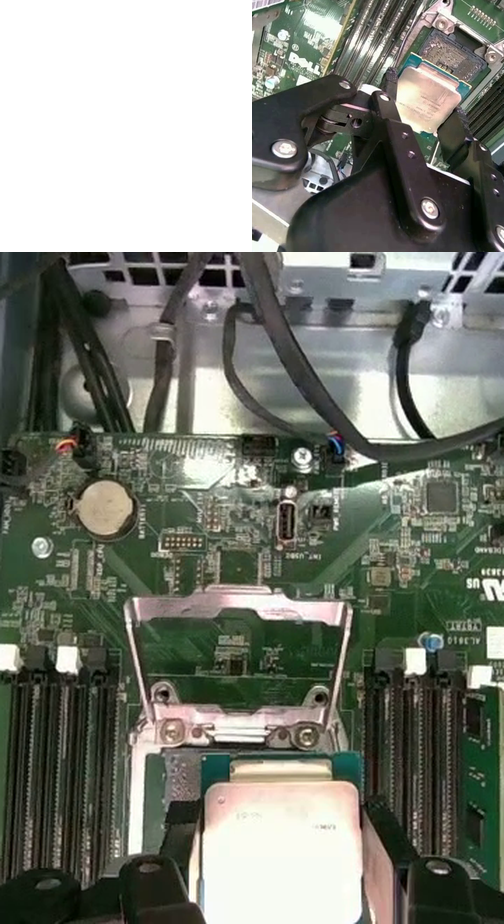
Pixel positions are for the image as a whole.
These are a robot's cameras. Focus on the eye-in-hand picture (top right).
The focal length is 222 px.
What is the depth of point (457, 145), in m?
0.131
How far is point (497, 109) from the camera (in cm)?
19.9
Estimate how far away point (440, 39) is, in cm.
16.4
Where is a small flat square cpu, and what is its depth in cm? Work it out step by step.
Pixel: (429, 90)
Endpoints: (397, 82), (451, 112)
Span in the image = √((451 − 397)² + (112 − 82)²) = 62 px
True span ≈ 4.2 cm
Distance = focal length × true span / span in the image = 222 × 4.2 / 62 = 15.0 cm
